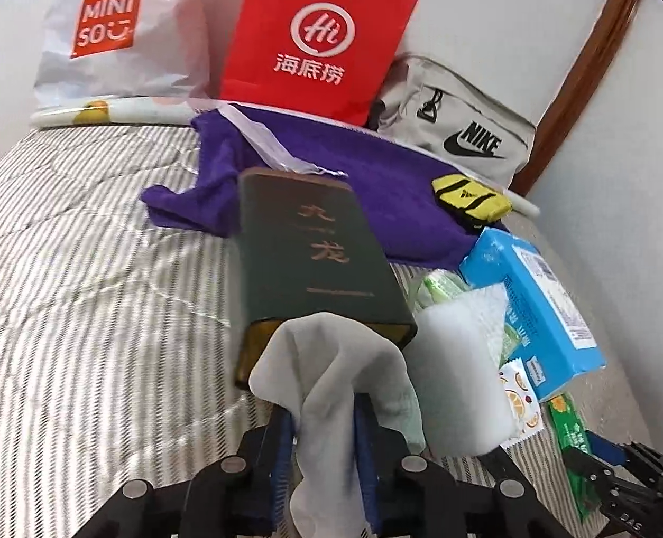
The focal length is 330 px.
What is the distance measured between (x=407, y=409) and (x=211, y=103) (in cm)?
38.8

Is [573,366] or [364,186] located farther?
[364,186]

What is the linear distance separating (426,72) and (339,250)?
46.2 centimetres

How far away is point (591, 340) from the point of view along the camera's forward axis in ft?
0.721

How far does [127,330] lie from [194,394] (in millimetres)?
56

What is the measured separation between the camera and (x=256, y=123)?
13.64 inches

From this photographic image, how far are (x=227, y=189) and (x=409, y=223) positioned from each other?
0.146 m

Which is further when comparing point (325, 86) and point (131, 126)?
point (325, 86)

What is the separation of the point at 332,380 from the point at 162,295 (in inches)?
5.02

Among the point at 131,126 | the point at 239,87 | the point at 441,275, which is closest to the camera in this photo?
the point at 441,275

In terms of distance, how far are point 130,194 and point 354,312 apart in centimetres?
22.4

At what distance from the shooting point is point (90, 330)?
5.66 inches

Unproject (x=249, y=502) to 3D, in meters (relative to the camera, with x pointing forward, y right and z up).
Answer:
(0.059, -0.019, -0.053)

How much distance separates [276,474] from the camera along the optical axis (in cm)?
6.9

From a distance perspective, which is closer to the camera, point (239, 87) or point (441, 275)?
point (441, 275)

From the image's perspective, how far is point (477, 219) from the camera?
36.1 cm

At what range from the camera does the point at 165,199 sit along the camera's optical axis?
0.201 meters

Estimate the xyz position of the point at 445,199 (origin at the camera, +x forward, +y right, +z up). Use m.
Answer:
(0.394, 0.146, 0.092)

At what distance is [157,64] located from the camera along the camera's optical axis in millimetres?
297

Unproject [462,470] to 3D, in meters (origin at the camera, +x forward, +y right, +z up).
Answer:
(0.160, 0.083, -0.121)

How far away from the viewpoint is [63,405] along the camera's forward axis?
0.109 meters

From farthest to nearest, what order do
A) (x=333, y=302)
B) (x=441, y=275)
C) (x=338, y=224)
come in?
(x=441, y=275), (x=338, y=224), (x=333, y=302)

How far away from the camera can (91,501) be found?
8.5 cm
